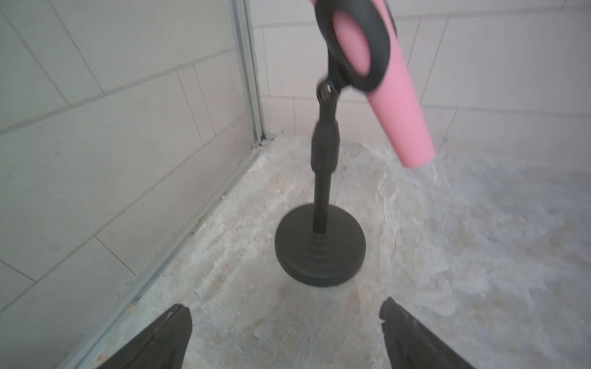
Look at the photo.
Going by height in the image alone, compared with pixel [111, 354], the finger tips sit higher.
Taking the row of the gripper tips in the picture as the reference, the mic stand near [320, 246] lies above it.
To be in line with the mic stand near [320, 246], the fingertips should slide 3.7 centimetres to the right.
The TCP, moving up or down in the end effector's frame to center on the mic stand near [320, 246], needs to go 6.6 centimetres down.
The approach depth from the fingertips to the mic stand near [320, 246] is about 11.8 centimetres.
